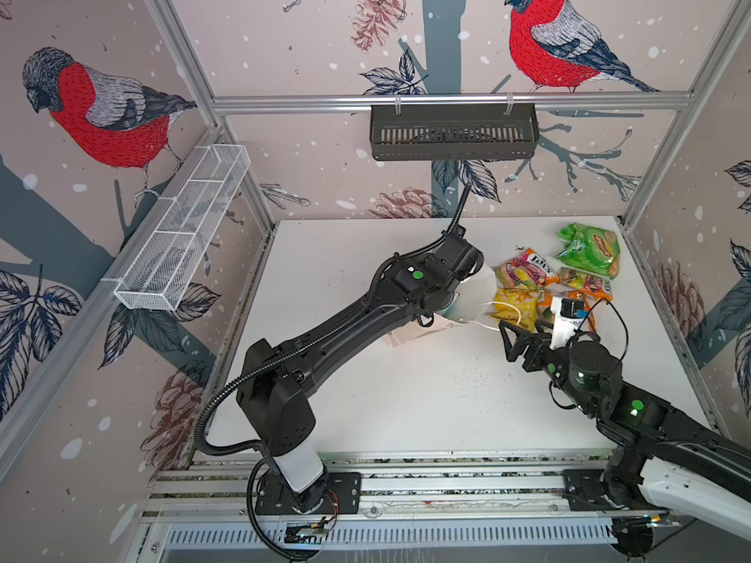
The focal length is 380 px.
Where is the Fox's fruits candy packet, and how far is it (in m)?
(530, 269), 1.062 m
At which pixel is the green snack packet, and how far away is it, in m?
(595, 249), 1.043 m
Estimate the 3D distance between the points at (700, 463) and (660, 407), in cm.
7.8
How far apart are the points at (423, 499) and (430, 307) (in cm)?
44.7
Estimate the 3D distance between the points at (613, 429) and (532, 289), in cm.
50.4
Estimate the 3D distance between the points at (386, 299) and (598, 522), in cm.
61.6
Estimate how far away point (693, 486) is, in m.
0.58
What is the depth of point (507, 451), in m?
0.81
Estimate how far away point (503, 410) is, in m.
0.85
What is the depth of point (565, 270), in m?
1.07
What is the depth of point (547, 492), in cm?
75.6
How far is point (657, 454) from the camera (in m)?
0.53
